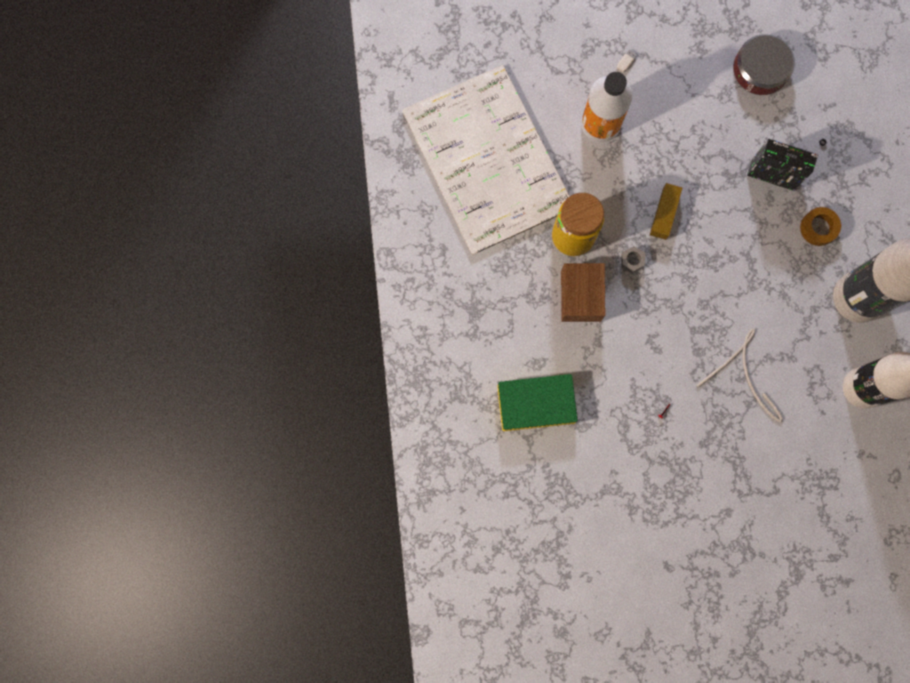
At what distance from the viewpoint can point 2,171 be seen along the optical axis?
2308 mm

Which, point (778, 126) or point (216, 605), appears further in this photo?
point (216, 605)

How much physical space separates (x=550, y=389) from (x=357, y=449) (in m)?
0.798

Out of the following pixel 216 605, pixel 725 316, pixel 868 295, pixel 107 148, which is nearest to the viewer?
pixel 868 295

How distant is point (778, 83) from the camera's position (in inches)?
61.79

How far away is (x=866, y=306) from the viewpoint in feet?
4.805

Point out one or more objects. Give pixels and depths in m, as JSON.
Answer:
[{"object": "nut", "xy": [633, 267], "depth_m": 1.540}, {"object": "box", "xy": [782, 164], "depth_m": 1.503}]

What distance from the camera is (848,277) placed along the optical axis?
1.502 meters

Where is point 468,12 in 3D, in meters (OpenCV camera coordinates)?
(0.021, -0.503, 1.626)

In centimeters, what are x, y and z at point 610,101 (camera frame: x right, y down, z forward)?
(21.4, -33.0, 146.9)

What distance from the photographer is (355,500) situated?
2.188 meters

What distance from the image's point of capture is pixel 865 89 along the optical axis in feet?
5.263

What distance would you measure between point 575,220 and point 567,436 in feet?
1.005

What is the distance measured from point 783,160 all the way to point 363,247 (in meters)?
1.025

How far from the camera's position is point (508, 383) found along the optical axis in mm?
1499

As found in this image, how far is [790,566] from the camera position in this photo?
1485mm

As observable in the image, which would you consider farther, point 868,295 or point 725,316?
point 725,316

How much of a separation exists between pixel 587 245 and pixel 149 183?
1.183 meters
